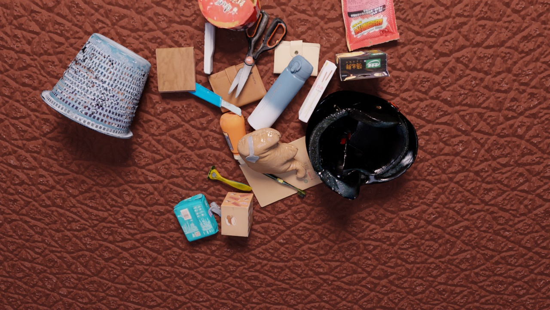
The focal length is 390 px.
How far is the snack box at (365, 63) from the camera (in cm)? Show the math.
Opposite edges: (337, 67), (387, 62)
True size parallel to the image plane ≈ 12.1 cm
Size in pixels = √((387 − 337)² + (67 − 62)²) = 50 px
Distance from the camera = focal length × true size ÷ size in pixels = 390 × 12.1 ÷ 50 = 94.4 cm
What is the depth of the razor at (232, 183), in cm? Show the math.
Opposite edges: (209, 170), (250, 191)
True size parallel to the image plane ≈ 13.3 cm
Size in pixels = √((250 − 209)² + (191 − 170)²) = 46 px
Distance from the camera = focal length × true size ÷ size in pixels = 390 × 13.3 ÷ 46 = 112.8 cm
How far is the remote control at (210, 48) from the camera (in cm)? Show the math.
Opposite edges: (210, 23), (208, 74)
True size parallel to the image plane ≈ 13.1 cm
Size in pixels = √((210 − 208)² + (74 − 23)²) = 51 px
Distance from the camera = focal length × true size ÷ size in pixels = 390 × 13.1 ÷ 51 = 100.2 cm
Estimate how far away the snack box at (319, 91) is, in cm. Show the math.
Opposite edges: (332, 62), (300, 120)
True size parallel to the image plane ≈ 16.9 cm
Size in pixels = √((332 − 300)² + (120 − 62)²) = 66 px
Distance from the camera = focal length × true size ÷ size in pixels = 390 × 16.9 ÷ 66 = 99.9 cm
